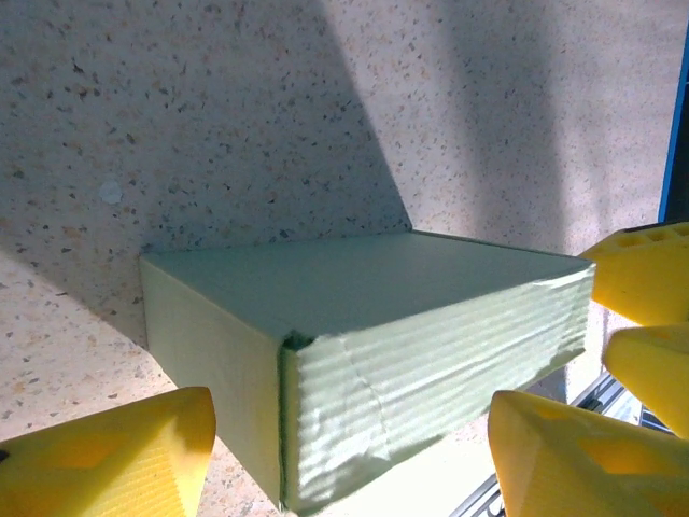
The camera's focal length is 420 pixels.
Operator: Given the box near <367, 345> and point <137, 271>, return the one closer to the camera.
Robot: the box near <367, 345>
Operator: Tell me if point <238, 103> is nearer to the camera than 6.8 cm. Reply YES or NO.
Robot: NO
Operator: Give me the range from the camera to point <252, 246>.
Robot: ~18.2 cm
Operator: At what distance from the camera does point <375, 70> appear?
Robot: ~21.0 cm
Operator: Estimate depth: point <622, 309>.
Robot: ~19.6 cm
